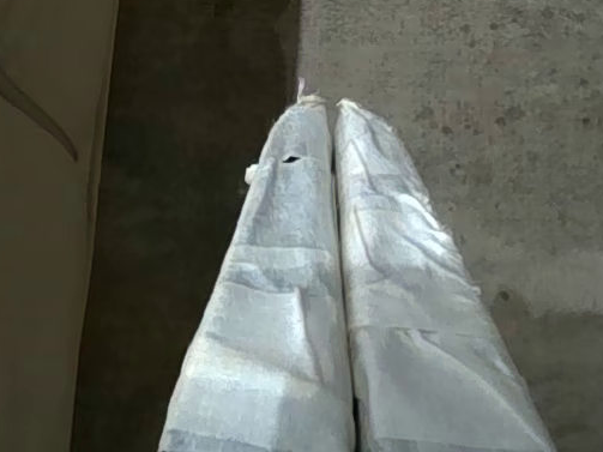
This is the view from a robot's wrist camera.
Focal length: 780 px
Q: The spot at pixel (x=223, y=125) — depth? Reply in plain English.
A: The spot at pixel (x=223, y=125) appears at a camera distance of 67.5 centimetres.
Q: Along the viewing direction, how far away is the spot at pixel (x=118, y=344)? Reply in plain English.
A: From where the picture was taken, the spot at pixel (x=118, y=344) is about 64.4 centimetres away.
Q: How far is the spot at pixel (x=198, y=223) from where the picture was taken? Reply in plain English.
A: In this image, the depth of the spot at pixel (x=198, y=223) is roughly 66.1 centimetres.
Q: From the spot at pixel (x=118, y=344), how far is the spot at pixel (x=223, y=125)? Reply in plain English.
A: The spot at pixel (x=118, y=344) and the spot at pixel (x=223, y=125) are 20.5 centimetres apart.
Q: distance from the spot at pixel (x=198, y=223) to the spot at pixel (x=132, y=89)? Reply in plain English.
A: The spot at pixel (x=198, y=223) and the spot at pixel (x=132, y=89) are 13.4 centimetres apart.
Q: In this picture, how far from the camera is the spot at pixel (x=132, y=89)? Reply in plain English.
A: The spot at pixel (x=132, y=89) sits 67.6 centimetres from the camera.
